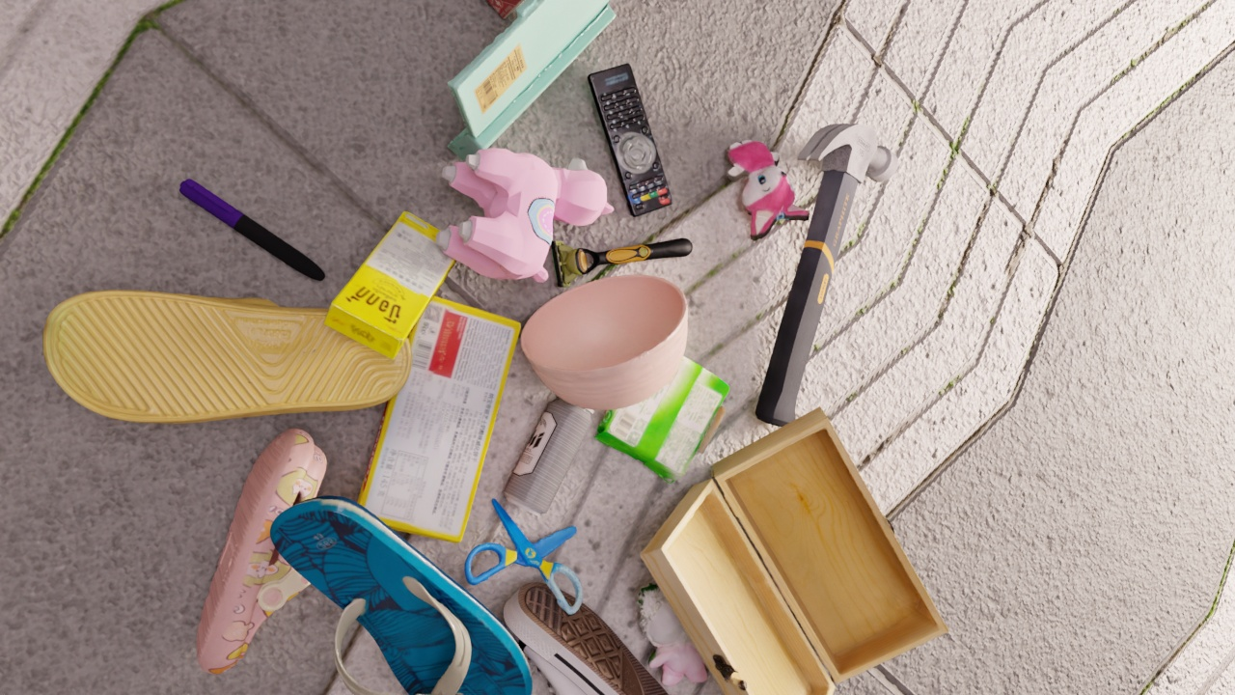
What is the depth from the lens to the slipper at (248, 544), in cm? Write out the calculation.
Edge pixels: (301, 428), (220, 673)
Real size across the view ≈ 20.6 cm
Size in pixels = √((301 − 220)² + (673 − 428)²) = 258 px
Focal length ≈ 890 px
Depth = focal length × real size ÷ size in pixels = 890 × 20.6 ÷ 258 = 71.1 cm
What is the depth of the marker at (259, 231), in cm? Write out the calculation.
Edge pixels: (181, 183), (323, 278)
Real size across the view ≈ 14.3 cm
Size in pixels = √((323 − 181)² + (278 − 183)²) = 171 px
Depth = focal length × real size ÷ size in pixels = 890 × 14.3 ÷ 171 = 74.4 cm
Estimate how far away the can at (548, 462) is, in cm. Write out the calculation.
Edge pixels: (576, 406), (520, 507)
Real size across the view ≈ 10.5 cm
Size in pixels = √((576 − 520)² + (507 − 406)²) = 115 px
Depth = focal length × real size ÷ size in pixels = 890 × 10.5 ÷ 115 = 81.3 cm
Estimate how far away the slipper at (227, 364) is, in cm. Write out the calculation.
Edge pixels: (43, 357), (411, 357)
Real size across the view ≈ 29.2 cm
Size in pixels = 411 − 43 = 368 px
Depth = focal length × real size ÷ size in pixels = 890 × 29.2 ÷ 368 = 70.6 cm
